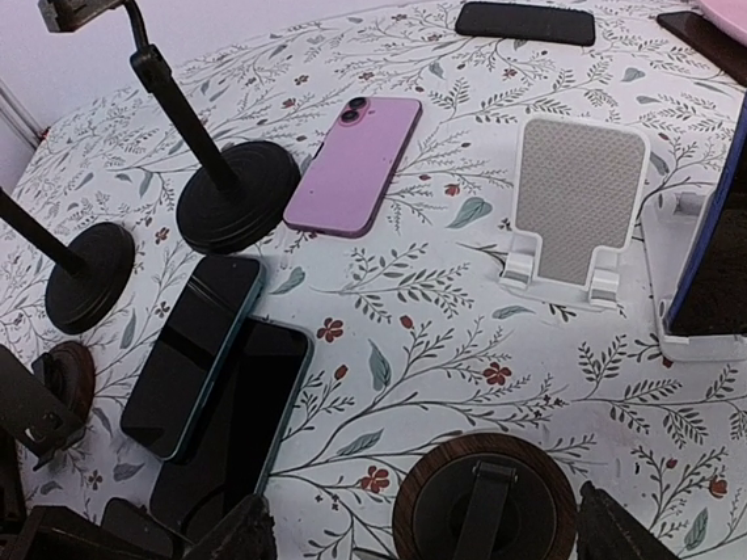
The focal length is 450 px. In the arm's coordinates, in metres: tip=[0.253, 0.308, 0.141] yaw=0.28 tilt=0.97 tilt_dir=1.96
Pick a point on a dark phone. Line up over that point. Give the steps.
Dark phone: pixel (173, 386)
Spot straight below the gripper: (465, 520)
Error right in the picture ≈ -0.181 m
Error up in the picture ≈ 0.075 m
Picture right, in the arm's axes = (cos(yaw), sin(yaw)) = (cos(0.28), sin(0.28)) = (0.961, 0.276)
Picture up, in the arm's axes = (-sin(yaw), cos(yaw)) = (-0.276, 0.961)
Move = error right × picture right + error up × picture up = -0.181 × (0.961, 0.276) + 0.075 × (-0.276, 0.961) = (-0.195, 0.022) m
New position = tip + move = (0.253, 0.308) + (-0.195, 0.022) = (0.058, 0.330) m
Length of the move = √((-0.195)² + 0.022²) = 0.196 m
Already lined up (within 0.02 m)? 0.196 ≥ 0.02, so no
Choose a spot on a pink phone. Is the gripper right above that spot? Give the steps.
Pink phone: pixel (336, 201)
Spot straight below the gripper: (465, 520)
Error right in the picture ≈ -0.081 m
Error up in the picture ≈ 0.213 m
Picture right, in the arm's axes = (cos(yaw), sin(yaw)) = (cos(0.28), sin(0.28)) = (0.961, 0.276)
Picture up, in the arm's axes = (-sin(yaw), cos(yaw)) = (-0.276, 0.961)
Move = error right × picture right + error up × picture up = -0.081 × (0.961, 0.276) + 0.213 × (-0.276, 0.961) = (-0.137, 0.182) m
New position = tip + move = (0.253, 0.308) + (-0.137, 0.182) = (0.116, 0.490) m
Length of the move = √((-0.137)² + 0.182²) = 0.228 m
Lined up (within 0.02 m)? 0.228 ≥ 0.02, so no
